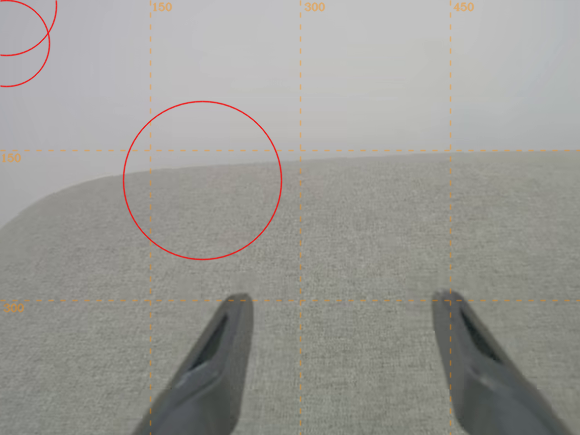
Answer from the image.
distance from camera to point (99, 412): 21.2 centimetres
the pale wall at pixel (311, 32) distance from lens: 51.7 centimetres
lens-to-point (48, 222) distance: 40.1 centimetres
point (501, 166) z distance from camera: 36.1 centimetres
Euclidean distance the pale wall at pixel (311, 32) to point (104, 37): 23.4 centimetres
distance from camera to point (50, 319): 27.8 centimetres
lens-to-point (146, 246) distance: 32.7 centimetres
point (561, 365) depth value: 18.2 centimetres
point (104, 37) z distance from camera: 54.8 centimetres
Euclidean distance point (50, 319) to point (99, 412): 8.9 centimetres
